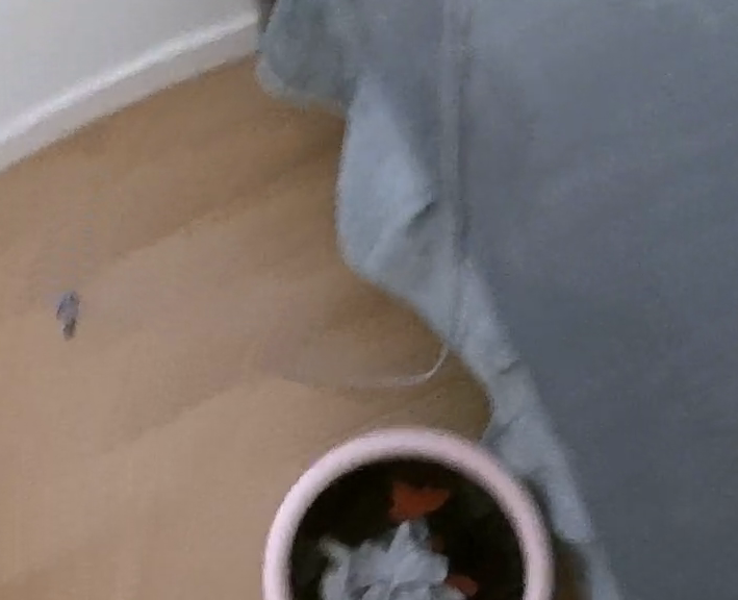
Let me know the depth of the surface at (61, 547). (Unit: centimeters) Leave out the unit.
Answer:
55.1
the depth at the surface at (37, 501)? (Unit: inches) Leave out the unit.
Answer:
22.3
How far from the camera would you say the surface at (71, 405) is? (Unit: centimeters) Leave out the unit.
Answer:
60.2
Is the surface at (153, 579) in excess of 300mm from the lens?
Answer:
Yes.
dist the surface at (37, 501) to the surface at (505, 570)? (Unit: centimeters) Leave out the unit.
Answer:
46.2
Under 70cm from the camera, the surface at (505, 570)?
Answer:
Yes.
